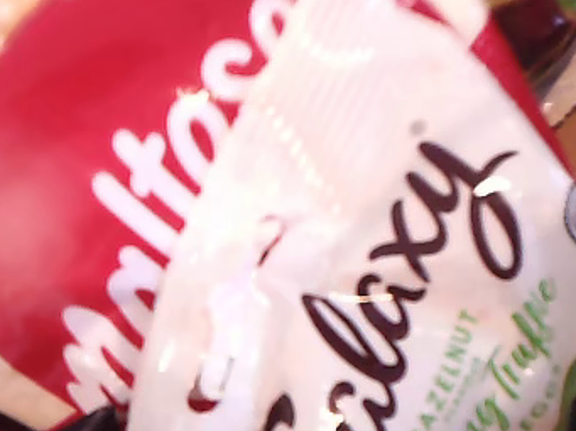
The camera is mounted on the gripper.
[request] How far away does the spot at (352, 31) sit from the point where this was shot? Give it in mm.
[reply] 131
[request] How far back from the lens is the spot at (66, 301)? Give it in mm.
[reply] 129
[request] Calculate the distance from the spot at (264, 152) to the spot at (105, 212). Give it in mm.
[reply] 28
[request] depth from camera for the spot at (105, 212)
Give it in mm.
[reply] 129
[request] How far does the camera sit from the spot at (141, 63)? Give it in mm.
[reply] 131
